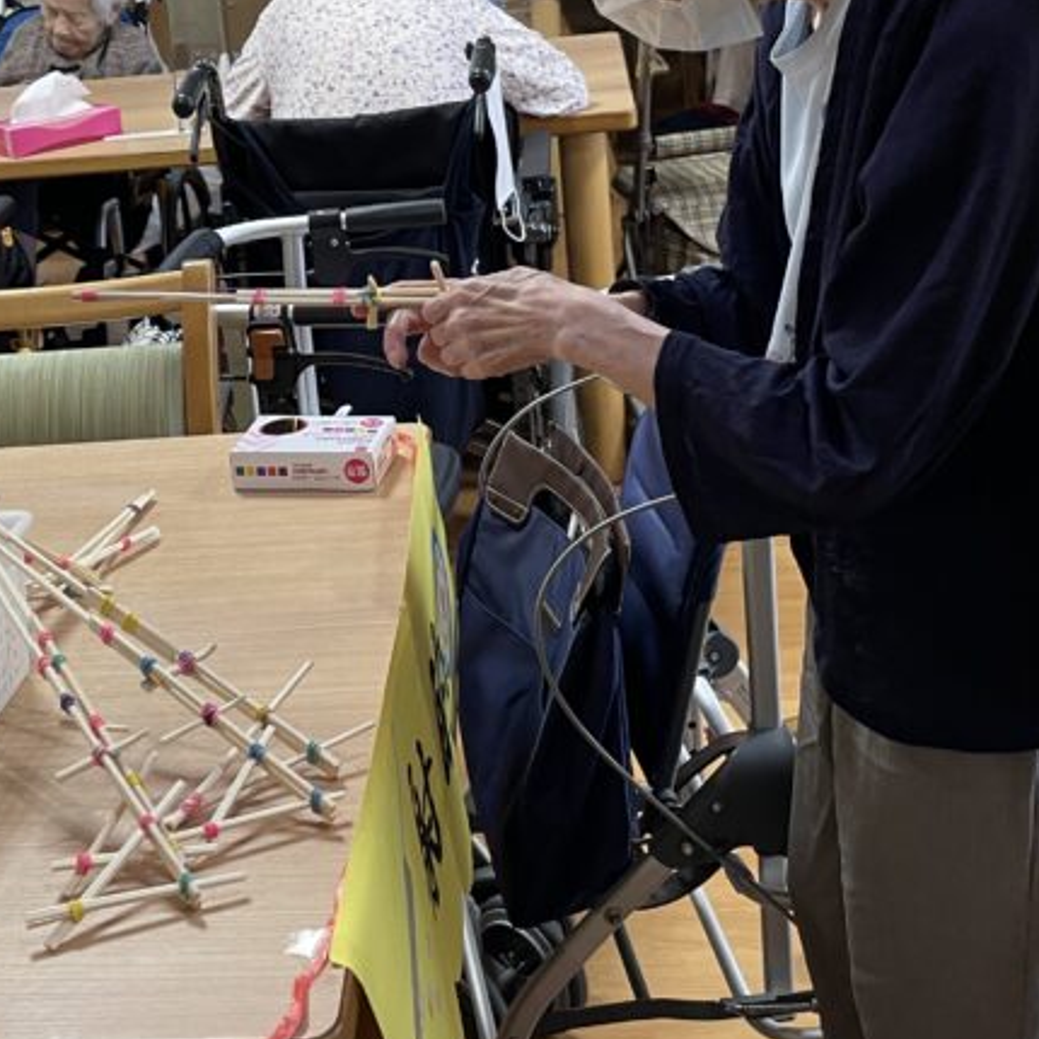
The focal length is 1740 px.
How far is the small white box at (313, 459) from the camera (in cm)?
166.1
